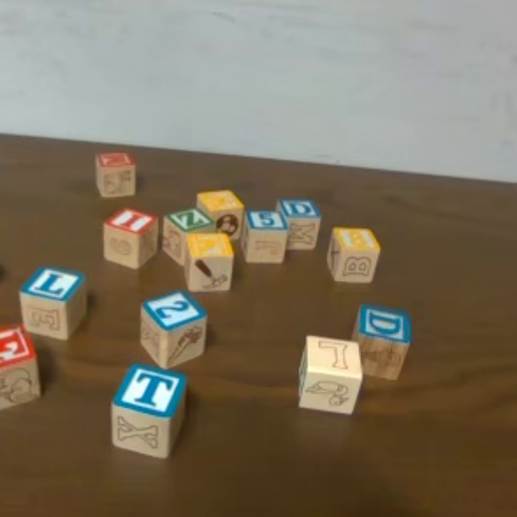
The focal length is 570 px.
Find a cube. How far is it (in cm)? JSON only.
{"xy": [148, 407], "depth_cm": 27.3}
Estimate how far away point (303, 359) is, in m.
0.33
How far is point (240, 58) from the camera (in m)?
0.57
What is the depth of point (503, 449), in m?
0.32
